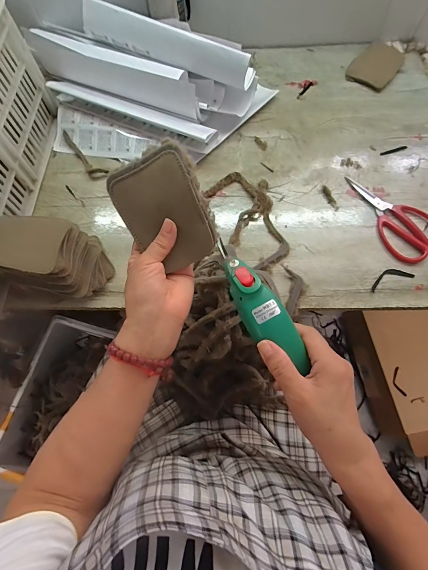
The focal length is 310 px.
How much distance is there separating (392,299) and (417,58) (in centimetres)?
57.4

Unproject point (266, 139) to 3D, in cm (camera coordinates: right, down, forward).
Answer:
(10.4, -28.9, 61.1)

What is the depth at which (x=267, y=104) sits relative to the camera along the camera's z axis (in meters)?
0.644

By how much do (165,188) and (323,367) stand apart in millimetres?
232

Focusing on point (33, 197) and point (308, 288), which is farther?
point (33, 197)

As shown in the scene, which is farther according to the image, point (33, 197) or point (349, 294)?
point (33, 197)

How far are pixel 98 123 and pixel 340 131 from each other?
48.0 centimetres

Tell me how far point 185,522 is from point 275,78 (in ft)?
2.574

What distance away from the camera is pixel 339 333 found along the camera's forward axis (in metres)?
1.019

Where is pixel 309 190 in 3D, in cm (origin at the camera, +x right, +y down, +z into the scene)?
(17.7, -17.4, 56.8)

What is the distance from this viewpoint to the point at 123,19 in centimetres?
56.6

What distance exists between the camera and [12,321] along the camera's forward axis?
82.4cm

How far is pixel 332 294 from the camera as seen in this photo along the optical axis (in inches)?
19.63

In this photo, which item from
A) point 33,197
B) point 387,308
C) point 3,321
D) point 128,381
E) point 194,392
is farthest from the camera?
point 3,321

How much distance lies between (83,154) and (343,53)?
24.17 inches

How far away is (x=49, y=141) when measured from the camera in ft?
2.040

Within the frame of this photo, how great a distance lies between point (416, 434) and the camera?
846mm

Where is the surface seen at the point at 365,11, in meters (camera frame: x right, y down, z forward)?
(0.325, -0.587, 0.660)

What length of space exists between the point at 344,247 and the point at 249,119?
13.04 inches

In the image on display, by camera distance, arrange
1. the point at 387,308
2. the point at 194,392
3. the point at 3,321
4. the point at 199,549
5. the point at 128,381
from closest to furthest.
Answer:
the point at 199,549, the point at 128,381, the point at 194,392, the point at 387,308, the point at 3,321

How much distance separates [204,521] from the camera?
0.197 meters

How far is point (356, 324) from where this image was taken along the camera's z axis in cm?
96.2

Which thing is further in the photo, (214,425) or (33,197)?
(33,197)
